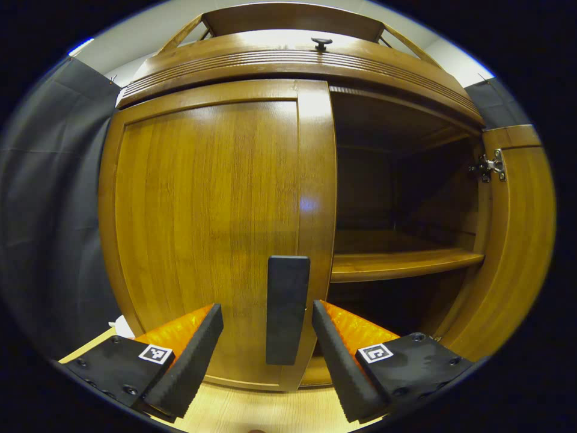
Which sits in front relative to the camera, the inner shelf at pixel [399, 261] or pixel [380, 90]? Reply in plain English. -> Between pixel [380, 90] and the inner shelf at pixel [399, 261], the nearer to the camera turns out to be pixel [380, 90].
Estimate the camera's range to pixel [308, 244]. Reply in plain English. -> In camera coordinates, pixel [308, 244] has a depth of 15.4cm.
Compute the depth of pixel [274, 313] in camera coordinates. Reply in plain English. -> The z-distance from the camera to pixel [274, 313] is 14.2cm.
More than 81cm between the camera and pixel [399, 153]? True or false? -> False.
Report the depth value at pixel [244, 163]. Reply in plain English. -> Looking through the camera, pixel [244, 163] is about 14.8cm away.
